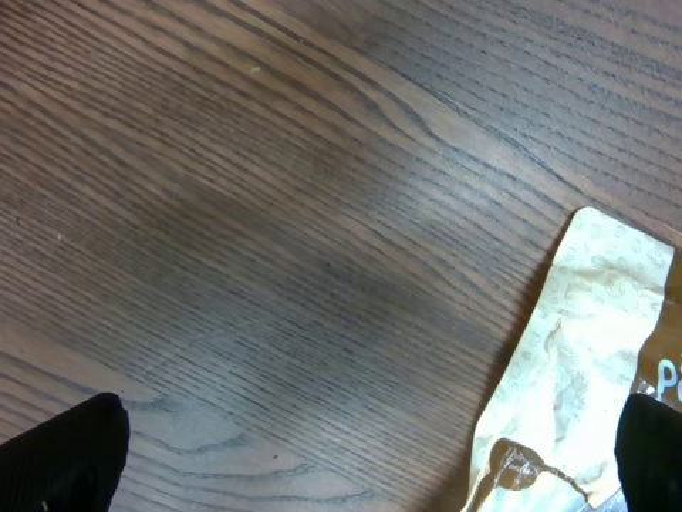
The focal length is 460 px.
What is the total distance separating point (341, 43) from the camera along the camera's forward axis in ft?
0.564

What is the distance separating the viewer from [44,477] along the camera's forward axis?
72 millimetres

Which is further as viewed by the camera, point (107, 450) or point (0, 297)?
point (0, 297)

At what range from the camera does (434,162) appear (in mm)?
179

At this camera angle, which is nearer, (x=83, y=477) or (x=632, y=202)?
(x=83, y=477)

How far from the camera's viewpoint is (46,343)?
20.2 centimetres

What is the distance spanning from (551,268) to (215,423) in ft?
0.520

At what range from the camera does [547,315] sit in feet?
0.600

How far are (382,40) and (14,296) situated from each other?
0.597ft

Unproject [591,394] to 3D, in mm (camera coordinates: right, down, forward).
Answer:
(101, 56, 179)

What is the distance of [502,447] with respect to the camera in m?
0.194

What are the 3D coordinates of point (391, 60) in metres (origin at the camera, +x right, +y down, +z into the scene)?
(0.019, -0.073, 0.172)

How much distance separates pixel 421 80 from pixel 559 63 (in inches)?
2.07

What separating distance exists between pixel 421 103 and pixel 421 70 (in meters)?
0.012

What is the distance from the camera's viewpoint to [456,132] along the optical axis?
0.578 ft

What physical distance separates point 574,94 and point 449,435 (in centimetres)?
15.1

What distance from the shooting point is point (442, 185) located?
180 millimetres

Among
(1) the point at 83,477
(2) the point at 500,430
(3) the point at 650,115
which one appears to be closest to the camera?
(1) the point at 83,477

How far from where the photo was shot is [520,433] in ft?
0.628

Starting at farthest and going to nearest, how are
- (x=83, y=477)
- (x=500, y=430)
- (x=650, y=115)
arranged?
(x=500, y=430) → (x=650, y=115) → (x=83, y=477)

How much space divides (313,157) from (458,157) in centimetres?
5.6

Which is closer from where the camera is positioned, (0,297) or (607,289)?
(607,289)

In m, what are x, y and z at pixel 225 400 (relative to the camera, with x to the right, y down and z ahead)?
(-0.050, 0.063, 0.203)
